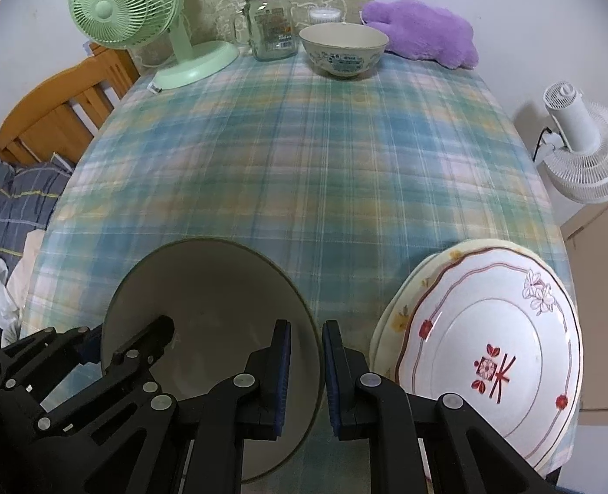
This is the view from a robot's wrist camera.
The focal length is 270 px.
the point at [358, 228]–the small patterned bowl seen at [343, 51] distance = 9.0in.
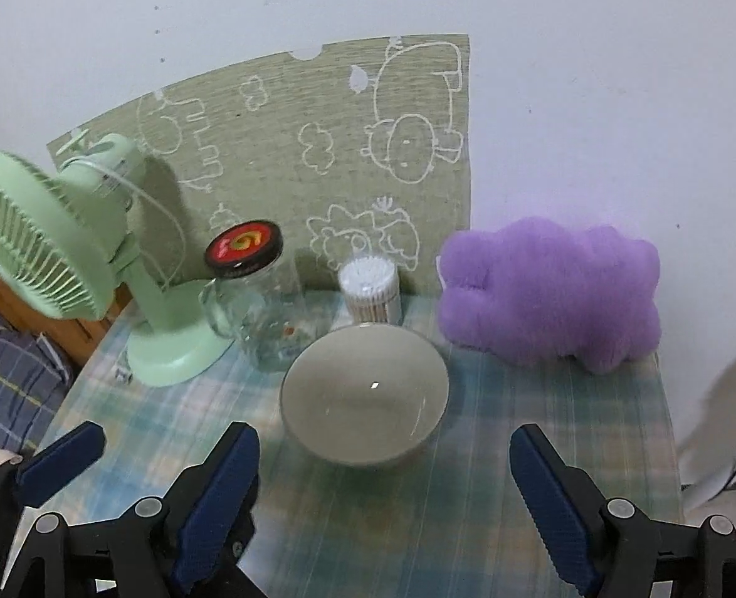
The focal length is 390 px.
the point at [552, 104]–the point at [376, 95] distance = 6.0in.
